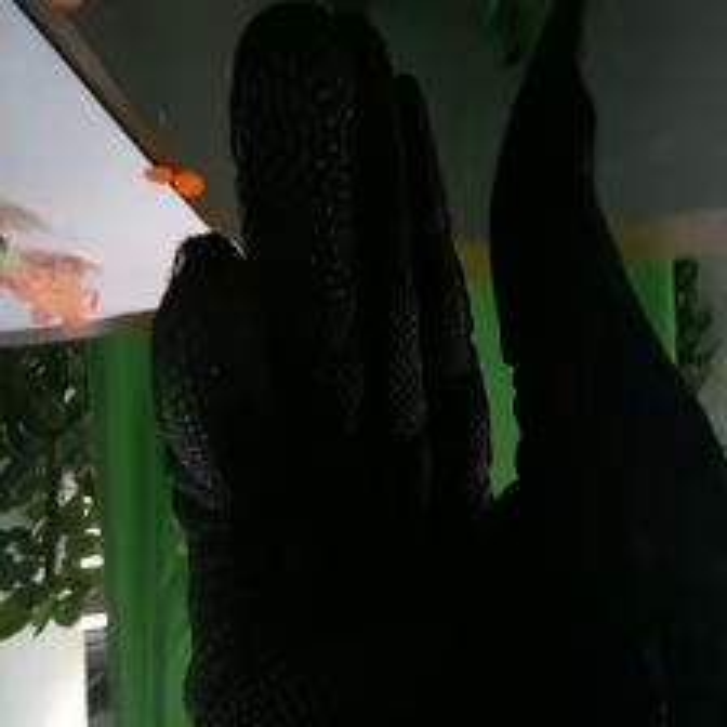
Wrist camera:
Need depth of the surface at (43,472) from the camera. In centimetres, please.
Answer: Roughly 246.7 cm.
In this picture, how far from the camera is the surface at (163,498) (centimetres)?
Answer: 131.0 cm.
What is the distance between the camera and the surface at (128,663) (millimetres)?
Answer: It's about 1262 mm away.
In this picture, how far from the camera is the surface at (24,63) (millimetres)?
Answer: I'd estimate 119 mm.
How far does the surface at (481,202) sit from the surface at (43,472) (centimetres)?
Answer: Just about 322.0 cm.
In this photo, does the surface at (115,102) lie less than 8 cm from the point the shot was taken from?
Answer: No.
